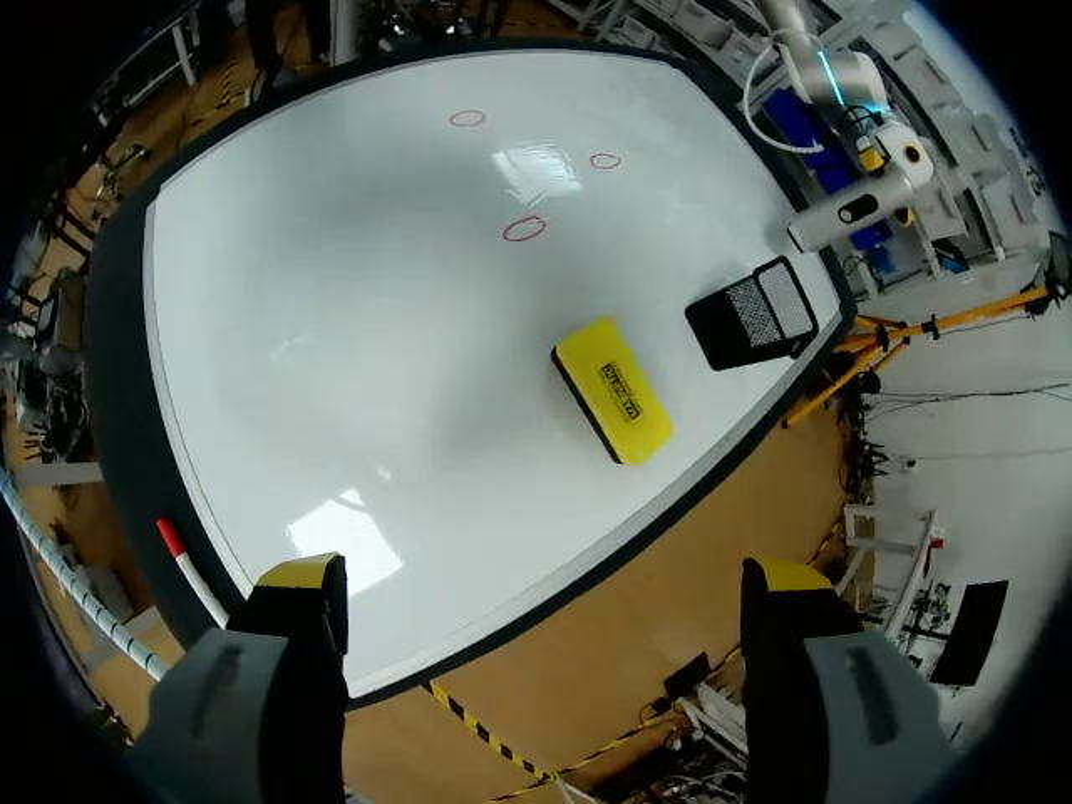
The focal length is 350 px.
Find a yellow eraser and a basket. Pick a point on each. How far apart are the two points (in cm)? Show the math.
Yellow eraser: at (597, 364), depth ≈ 25.5 cm
Basket: at (757, 319), depth ≈ 24.8 cm
Difference across the image ≈ 14.5 cm
Depth difference = 25.5 − 24.8 = 0.7 cm
Total distance = √(difference across the image² + depth difference²) = √(14.5² + 0.7²) = 14.5 cm
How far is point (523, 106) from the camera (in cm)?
28.9
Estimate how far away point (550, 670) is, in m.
1.023
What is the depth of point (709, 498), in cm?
127.5
